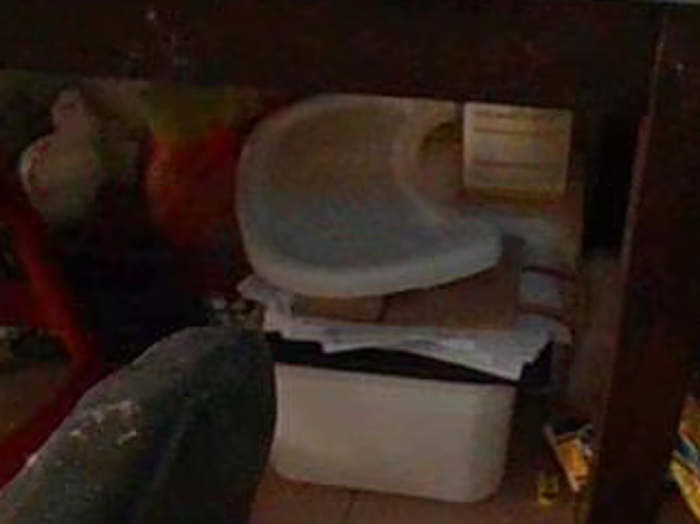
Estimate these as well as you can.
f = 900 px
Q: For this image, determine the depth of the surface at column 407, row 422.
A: 97.6 cm
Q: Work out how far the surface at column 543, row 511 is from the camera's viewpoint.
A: 102.5 cm
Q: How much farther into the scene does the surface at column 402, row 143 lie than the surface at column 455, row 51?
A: 64.1 cm
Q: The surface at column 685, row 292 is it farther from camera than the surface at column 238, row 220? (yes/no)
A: no
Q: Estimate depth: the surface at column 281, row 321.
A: 97.2 cm
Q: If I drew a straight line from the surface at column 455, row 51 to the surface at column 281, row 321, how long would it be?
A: 50.0 cm
